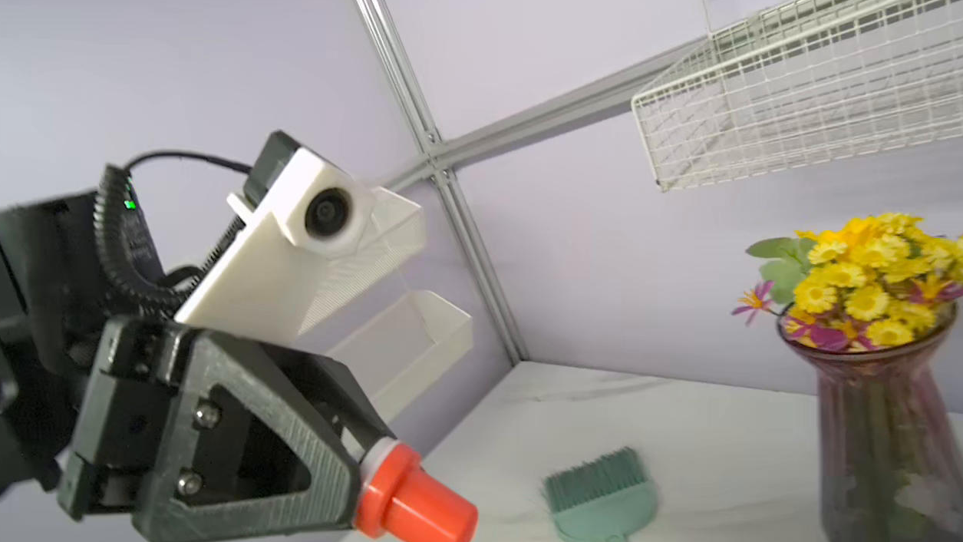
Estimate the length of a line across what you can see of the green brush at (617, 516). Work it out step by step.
Real size ≈ 11.1 cm
Edge pixels: (561, 537), (656, 502)
Size in pixels = √((656 - 561)² + (537 - 502)²) = 101 px
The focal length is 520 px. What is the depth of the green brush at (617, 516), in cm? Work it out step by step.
Depth = focal length · real size / size in pixels = 520 · 11.1 / 101 = 57.1 cm
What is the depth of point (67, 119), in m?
0.615
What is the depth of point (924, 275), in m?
0.320
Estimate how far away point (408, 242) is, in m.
0.716
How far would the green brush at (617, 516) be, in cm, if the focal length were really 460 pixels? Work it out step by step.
Depth = focal length · real size / size in pixels = 460 · 11.1 / 101 = 50.6 cm
